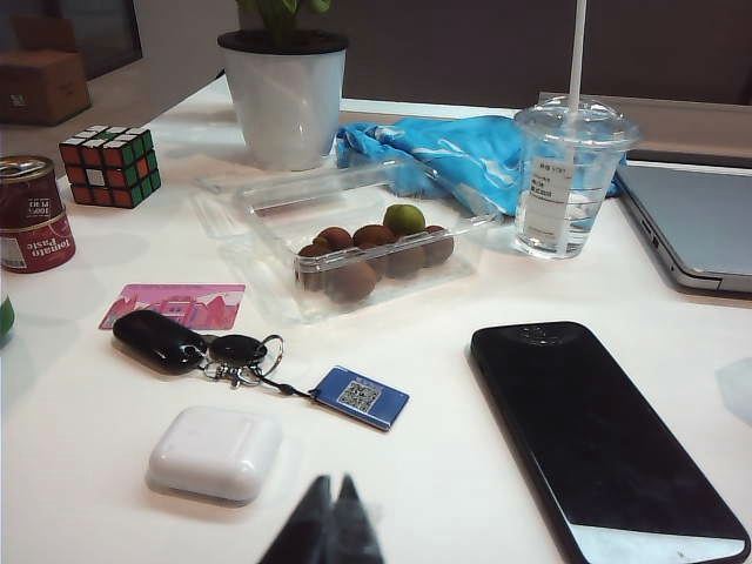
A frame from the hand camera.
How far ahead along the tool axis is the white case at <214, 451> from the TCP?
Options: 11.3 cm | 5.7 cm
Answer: 11.3 cm
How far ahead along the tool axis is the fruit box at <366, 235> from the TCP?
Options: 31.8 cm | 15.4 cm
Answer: 31.8 cm
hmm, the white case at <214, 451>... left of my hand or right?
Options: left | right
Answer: left
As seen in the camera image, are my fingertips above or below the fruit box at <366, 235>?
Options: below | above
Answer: below
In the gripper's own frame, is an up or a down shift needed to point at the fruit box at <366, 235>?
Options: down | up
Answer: down
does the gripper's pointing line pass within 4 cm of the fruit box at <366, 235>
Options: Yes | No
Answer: No
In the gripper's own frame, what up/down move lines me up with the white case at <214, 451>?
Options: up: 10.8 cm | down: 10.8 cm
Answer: down: 10.8 cm
